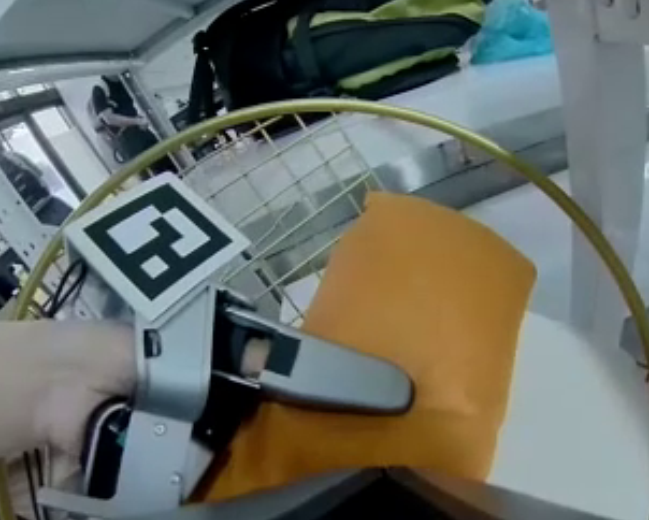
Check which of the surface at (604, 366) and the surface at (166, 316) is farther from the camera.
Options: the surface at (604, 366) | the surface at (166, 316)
the surface at (604, 366)
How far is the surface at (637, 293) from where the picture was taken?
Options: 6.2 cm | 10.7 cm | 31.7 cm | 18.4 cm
18.4 cm
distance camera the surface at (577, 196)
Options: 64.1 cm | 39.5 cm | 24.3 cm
24.3 cm
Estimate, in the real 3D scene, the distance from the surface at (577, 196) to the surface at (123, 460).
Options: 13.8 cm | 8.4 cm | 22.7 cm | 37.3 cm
37.3 cm
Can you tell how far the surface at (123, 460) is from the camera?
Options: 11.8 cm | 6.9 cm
11.8 cm
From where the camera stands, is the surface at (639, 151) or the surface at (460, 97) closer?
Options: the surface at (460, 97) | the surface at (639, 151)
the surface at (639, 151)
